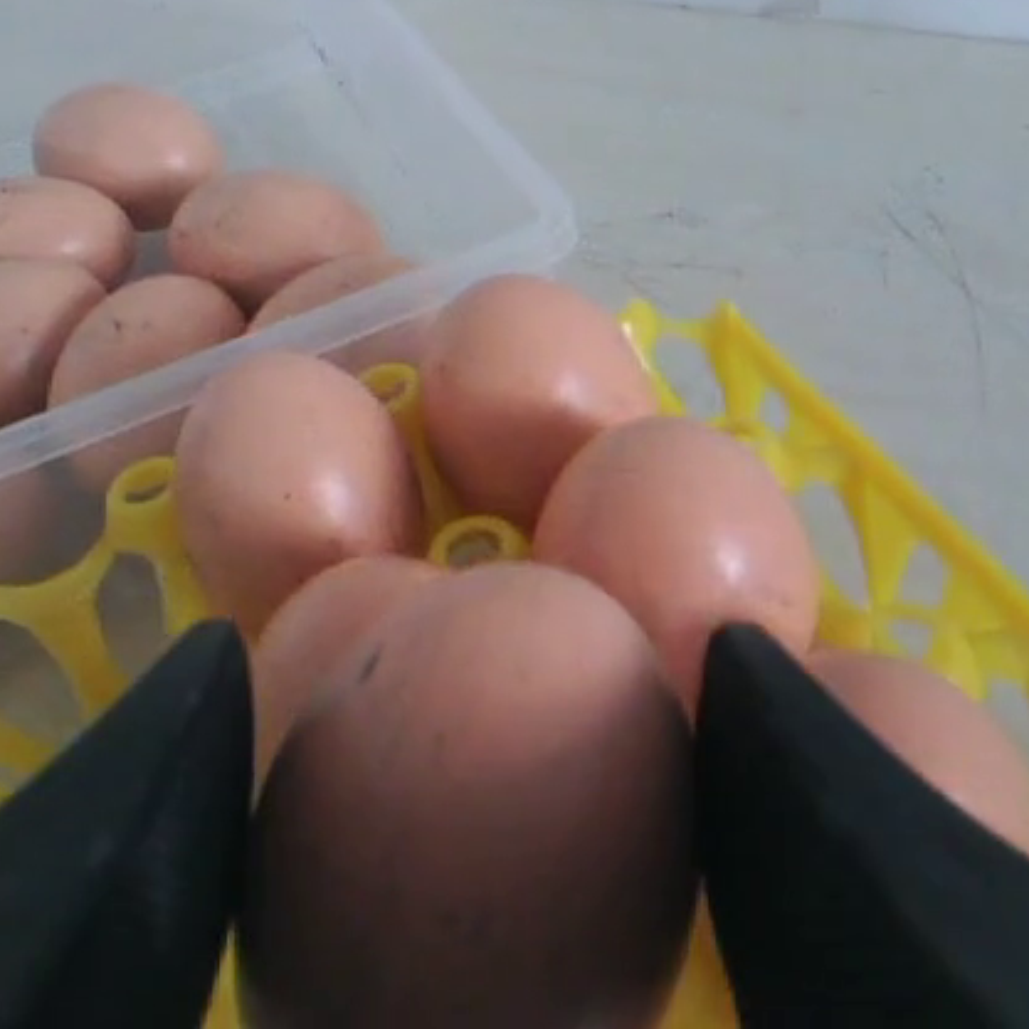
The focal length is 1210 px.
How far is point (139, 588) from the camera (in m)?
0.234
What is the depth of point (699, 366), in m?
0.275
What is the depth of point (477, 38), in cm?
45.6
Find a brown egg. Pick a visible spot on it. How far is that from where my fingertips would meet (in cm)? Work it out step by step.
Where the fingertips would meet: pixel (478, 707), depth ≈ 12.0 cm
Brown egg: pixel (470, 845), depth ≈ 9.4 cm
Ahead = object depth - fingertip depth = 9.4 - 12.0 = -2.6 cm
Right of the fingertips ≈ -0.1 cm
Down from the fingertips ≈ 0.4 cm
Straight-line distance = √(ahead² + right² + down²) = √((-2.6)² + (-0.1)² + 0.4²) = 2.6 cm
